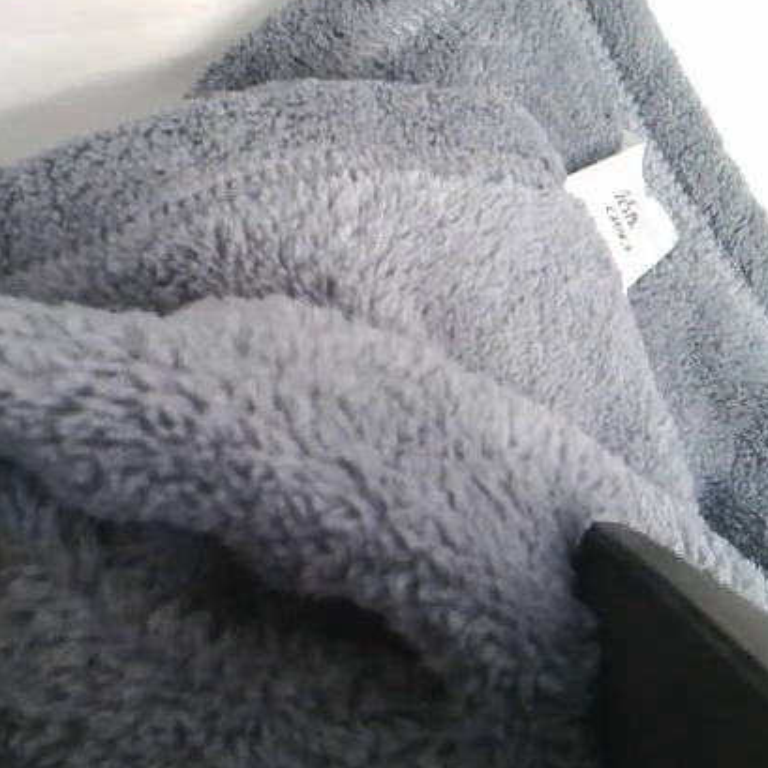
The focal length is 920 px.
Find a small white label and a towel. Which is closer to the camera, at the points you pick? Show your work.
Small white label: at (624, 216), depth ≈ 21.2 cm
Towel: at (286, 393), depth ≈ 9.6 cm
Depths: 9.6 < 21.2
Closer to the camera: towel
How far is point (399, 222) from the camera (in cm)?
14.9
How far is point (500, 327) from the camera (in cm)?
15.6
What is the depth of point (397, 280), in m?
0.145
